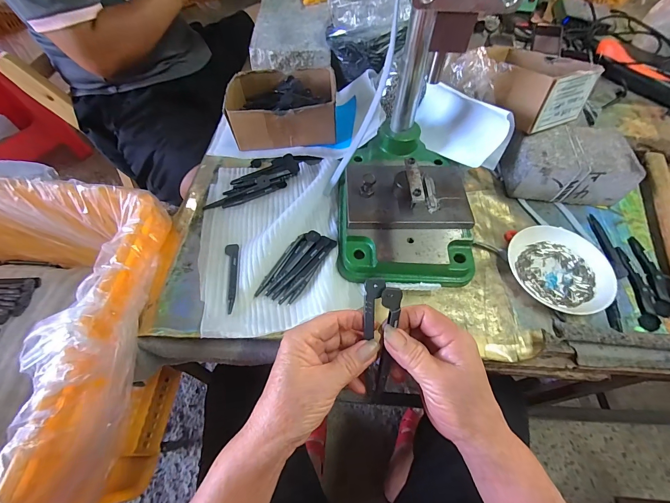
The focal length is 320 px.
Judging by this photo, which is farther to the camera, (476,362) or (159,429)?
(159,429)

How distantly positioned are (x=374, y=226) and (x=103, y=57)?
57.8 cm

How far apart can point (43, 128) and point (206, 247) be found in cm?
116.6

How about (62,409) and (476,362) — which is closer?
(476,362)

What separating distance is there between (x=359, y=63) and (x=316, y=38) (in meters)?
0.09

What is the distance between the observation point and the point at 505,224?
0.43 meters

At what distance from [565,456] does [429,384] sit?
78.3 cm

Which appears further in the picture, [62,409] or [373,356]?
[62,409]

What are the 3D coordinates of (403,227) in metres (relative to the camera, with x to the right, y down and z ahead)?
(0.081, -0.028, 0.376)

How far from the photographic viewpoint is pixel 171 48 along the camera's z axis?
0.68 m

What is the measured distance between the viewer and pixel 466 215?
0.38m

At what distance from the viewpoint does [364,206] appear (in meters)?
0.38

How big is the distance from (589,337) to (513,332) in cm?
7.6

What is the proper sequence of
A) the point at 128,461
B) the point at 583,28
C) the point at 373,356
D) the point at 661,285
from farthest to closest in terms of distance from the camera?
1. the point at 583,28
2. the point at 128,461
3. the point at 661,285
4. the point at 373,356

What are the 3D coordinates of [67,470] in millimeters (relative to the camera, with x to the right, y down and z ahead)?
(-236, 193, 279)

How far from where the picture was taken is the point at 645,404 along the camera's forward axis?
0.80m

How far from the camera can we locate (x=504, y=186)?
0.47 m

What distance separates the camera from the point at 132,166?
0.69 metres

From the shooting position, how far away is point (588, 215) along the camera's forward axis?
1.447 feet

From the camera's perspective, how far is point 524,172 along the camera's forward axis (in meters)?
0.42

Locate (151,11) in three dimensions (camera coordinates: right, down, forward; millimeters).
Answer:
(-329, -429, 565)

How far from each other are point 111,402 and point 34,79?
0.69 metres

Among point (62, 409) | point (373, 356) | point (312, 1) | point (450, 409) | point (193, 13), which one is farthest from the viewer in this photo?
point (193, 13)
